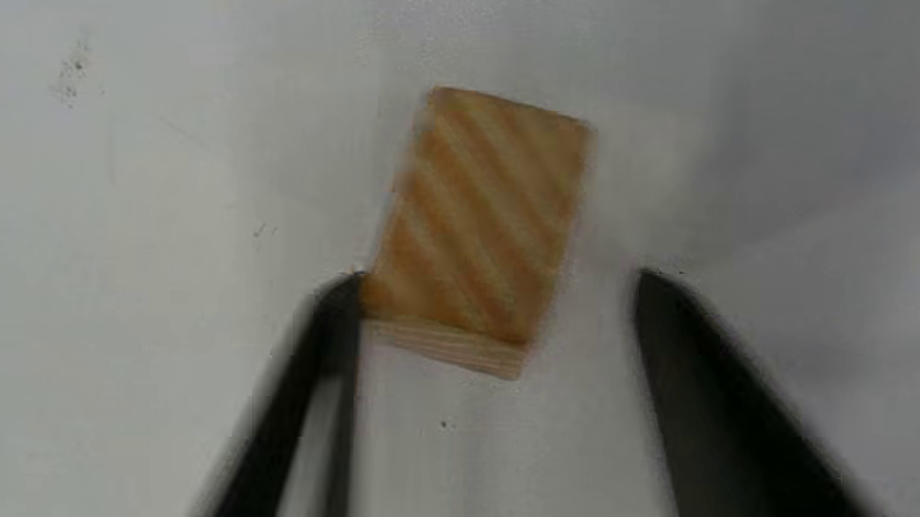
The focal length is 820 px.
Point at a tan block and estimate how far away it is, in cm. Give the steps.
Position in the image: (461, 278)
Edges: (393, 200), (562, 258)
Span in the image = sqrt((562 - 393)^2 + (258 - 200)^2) = 179 px
Real span ≈ 2.3 cm
Depth = focal length * real span / span in the image = 820 * 2.3 / 179 = 10.5 cm
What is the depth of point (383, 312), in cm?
10.8
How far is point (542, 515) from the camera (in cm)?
15.9
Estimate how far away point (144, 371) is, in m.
0.162
